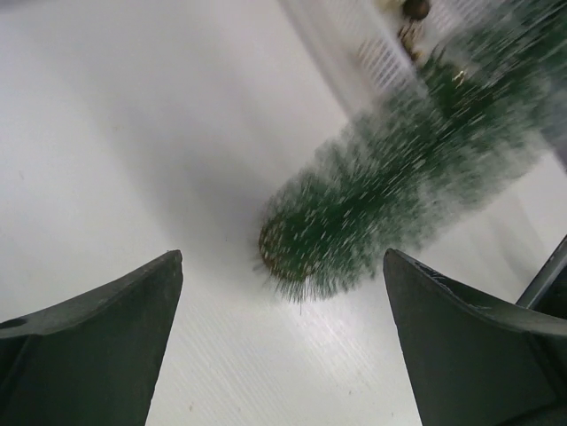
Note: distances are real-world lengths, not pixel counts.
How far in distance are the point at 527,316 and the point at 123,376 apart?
0.343 ft

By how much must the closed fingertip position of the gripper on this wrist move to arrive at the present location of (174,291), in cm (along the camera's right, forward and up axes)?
(-4.3, -1.0, -1.3)

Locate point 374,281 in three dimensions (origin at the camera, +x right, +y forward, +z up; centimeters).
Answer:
(11.9, 46.8, -8.9)

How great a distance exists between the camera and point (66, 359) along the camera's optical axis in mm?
71

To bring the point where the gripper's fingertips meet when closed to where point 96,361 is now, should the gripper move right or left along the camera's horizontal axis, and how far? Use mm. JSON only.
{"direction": "left", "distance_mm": 44}

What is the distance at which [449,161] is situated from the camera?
0.738 feet

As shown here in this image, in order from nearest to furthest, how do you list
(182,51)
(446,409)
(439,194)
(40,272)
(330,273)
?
(446,409), (439,194), (330,273), (40,272), (182,51)

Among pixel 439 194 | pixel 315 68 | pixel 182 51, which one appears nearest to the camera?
pixel 439 194

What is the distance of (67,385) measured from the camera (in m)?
0.072

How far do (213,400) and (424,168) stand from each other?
31.7 cm

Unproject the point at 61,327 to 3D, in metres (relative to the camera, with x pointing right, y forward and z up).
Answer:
(-0.047, 0.072, -0.023)

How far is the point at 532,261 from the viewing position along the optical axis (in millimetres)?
584

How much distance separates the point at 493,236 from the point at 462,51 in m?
0.466

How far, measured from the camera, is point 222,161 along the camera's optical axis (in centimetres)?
43.2

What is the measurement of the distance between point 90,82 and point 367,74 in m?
0.392

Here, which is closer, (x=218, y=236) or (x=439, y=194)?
(x=439, y=194)

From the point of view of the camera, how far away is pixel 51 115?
37.7 centimetres

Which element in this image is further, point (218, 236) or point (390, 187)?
point (218, 236)

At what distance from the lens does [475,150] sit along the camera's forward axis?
218 mm

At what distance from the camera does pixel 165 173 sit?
0.404 metres

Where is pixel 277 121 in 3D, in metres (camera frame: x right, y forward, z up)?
(-0.012, 0.473, 0.129)

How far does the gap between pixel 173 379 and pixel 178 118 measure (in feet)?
0.977

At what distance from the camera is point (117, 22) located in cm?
42.8

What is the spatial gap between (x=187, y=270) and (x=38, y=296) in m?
0.143

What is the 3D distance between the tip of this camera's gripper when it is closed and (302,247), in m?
0.156

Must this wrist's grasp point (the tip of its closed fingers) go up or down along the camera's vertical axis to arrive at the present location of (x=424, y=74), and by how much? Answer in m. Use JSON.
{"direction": "up", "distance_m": 0.101}

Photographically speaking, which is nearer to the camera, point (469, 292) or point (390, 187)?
point (469, 292)
